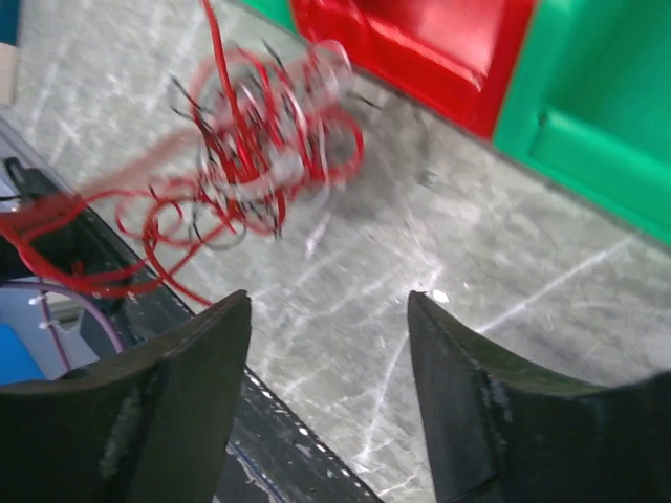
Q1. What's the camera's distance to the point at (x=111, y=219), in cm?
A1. 38.2

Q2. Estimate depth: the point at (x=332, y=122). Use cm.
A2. 24.6

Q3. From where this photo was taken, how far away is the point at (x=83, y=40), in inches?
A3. 14.9

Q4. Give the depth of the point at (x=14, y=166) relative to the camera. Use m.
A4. 0.433

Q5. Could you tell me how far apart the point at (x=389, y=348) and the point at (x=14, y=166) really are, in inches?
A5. 17.6

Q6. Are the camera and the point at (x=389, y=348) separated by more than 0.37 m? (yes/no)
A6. no

